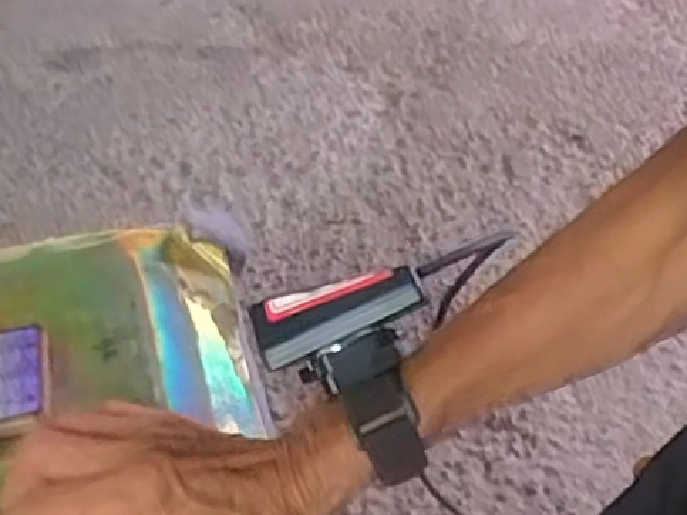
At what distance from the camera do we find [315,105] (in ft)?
4.824

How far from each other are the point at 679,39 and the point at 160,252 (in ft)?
4.272

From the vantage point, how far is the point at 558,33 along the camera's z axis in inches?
62.99

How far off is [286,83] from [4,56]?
0.511 meters

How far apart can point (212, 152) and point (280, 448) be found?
1088 mm

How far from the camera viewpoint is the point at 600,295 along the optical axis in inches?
13.75

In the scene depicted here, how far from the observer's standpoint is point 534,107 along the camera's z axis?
1446 millimetres

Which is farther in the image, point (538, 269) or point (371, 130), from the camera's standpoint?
point (371, 130)

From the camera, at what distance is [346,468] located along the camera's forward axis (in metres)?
0.356

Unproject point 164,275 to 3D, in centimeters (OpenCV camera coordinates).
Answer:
(-9.6, 1.0, 48.5)

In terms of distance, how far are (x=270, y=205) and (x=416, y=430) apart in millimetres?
986

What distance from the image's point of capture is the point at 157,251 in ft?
1.633

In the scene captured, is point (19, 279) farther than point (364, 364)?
Yes

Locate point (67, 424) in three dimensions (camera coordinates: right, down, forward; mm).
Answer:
(-113, 69, 369)

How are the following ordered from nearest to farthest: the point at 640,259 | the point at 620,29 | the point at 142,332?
1. the point at 640,259
2. the point at 142,332
3. the point at 620,29

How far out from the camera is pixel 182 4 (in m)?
1.720

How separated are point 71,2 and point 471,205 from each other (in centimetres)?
92.0

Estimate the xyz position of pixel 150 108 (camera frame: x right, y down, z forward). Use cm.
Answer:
(-32.2, -24.7, 150.6)

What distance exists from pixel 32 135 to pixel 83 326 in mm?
1108

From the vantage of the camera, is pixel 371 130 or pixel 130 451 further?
pixel 371 130

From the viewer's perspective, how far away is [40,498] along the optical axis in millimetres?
344

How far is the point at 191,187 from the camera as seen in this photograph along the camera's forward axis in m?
1.377

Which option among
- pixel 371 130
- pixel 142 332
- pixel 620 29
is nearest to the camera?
pixel 142 332
